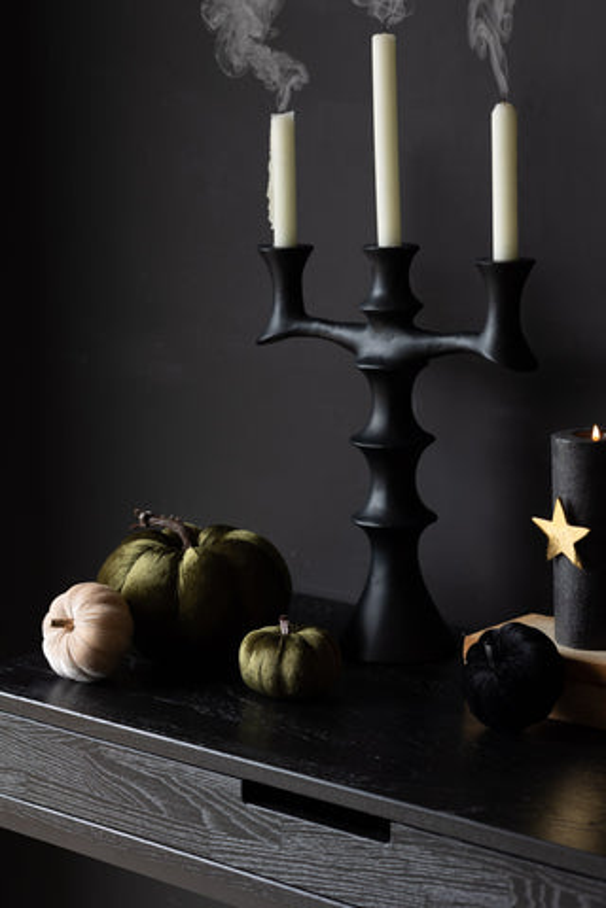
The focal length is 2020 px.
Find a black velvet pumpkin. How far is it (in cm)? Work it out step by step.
Pixel: (512, 676)
Edges: (493, 727), (531, 628)
Size in pixels = √((531 − 493)² + (727 − 628)²) = 106 px
Actual size ≈ 8.5 cm
Depth = focal length × actual size / size in pixels = 2020 × 8.5 / 106 = 162.0 cm
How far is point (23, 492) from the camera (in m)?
2.370
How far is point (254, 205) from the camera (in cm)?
208.3
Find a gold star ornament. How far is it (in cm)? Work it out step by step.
Pixel: (561, 534)
Edges: (555, 500), (580, 568)
Size in pixels = √((580 − 555)² + (568 − 500)²) = 72 px
Actual size ≈ 6.0 cm
Depth = focal length × actual size / size in pixels = 2020 × 6.0 / 72 = 168.3 cm
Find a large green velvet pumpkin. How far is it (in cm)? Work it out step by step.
Pixel: (196, 587)
Edges: (99, 579), (288, 596)
Size in pixels = √((288 − 99)² + (596 − 579)²) = 190 px
Actual size ≈ 17.0 cm
Depth = focal length × actual size / size in pixels = 2020 × 17.0 / 190 = 180.7 cm
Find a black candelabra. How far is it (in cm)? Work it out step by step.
Pixel: (398, 430)
Edges: (394, 248), (398, 661)
Size in pixels = √((398 − 394)² + (661 − 248)²) = 413 px
Actual size ≈ 37.3 cm
Depth = focal length × actual size / size in pixels = 2020 × 37.3 / 413 = 182.4 cm
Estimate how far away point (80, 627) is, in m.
1.763
